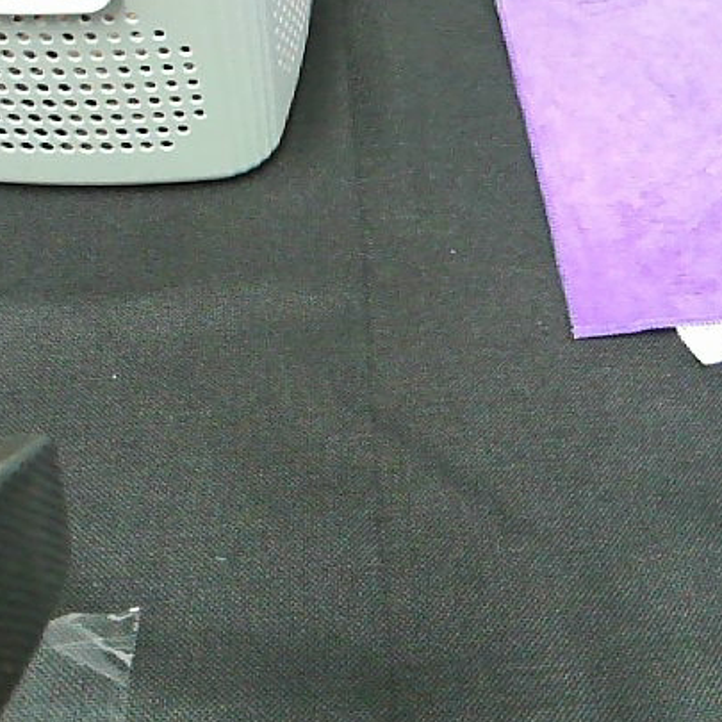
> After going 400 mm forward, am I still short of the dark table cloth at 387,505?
No
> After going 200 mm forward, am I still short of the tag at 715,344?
Yes
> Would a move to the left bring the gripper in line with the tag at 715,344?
No
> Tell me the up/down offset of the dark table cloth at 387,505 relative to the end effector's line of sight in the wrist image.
Down: 154 mm
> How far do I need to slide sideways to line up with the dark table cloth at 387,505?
Left: 9 mm
